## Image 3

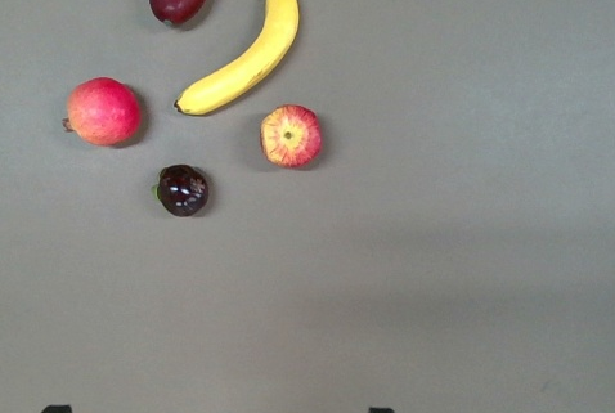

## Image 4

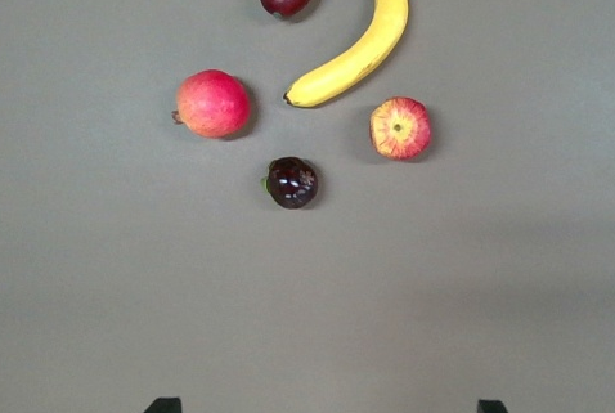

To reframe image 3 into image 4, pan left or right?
Left.

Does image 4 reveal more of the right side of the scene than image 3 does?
No.

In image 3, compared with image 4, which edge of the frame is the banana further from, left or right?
Right.

